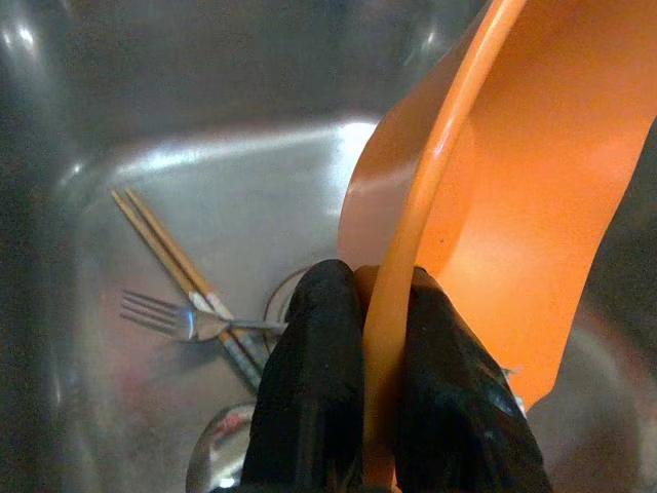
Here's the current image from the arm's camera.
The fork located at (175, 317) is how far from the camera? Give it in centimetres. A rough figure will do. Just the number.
25
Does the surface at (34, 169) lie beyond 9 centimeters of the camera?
Yep
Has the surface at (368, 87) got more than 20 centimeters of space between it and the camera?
Yep
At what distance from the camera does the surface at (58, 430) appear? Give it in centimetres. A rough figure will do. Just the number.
19
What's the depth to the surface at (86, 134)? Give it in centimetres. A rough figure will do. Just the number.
26
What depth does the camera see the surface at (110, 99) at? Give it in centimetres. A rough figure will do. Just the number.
26
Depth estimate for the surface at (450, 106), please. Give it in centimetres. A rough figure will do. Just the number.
6
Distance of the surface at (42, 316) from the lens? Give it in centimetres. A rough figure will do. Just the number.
20
